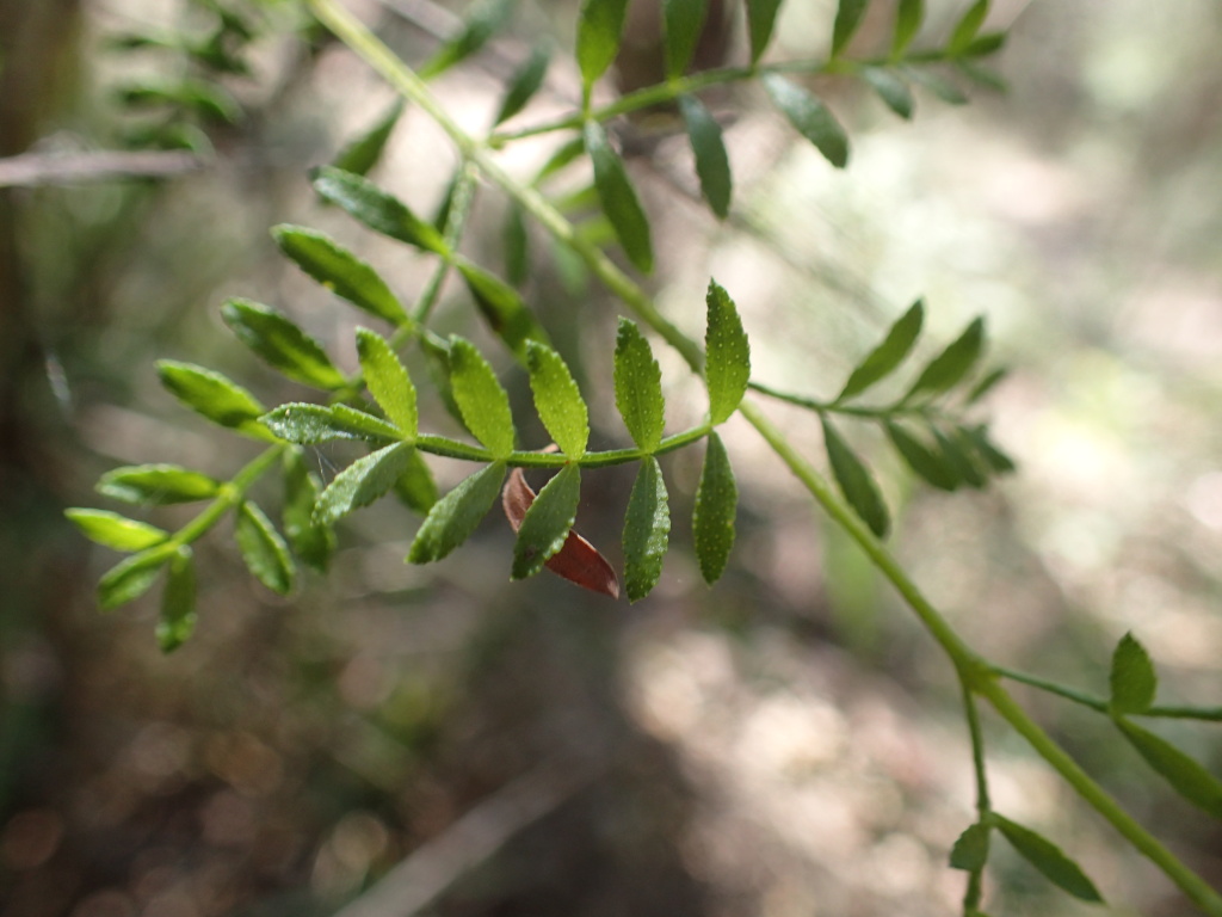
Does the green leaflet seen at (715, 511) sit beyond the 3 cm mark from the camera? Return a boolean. true
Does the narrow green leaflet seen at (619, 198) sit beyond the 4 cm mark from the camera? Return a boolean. true
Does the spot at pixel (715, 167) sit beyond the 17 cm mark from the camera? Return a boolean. false
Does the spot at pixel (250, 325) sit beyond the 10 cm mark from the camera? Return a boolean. false
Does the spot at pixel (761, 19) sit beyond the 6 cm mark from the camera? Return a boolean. true
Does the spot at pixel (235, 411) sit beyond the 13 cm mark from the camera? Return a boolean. false
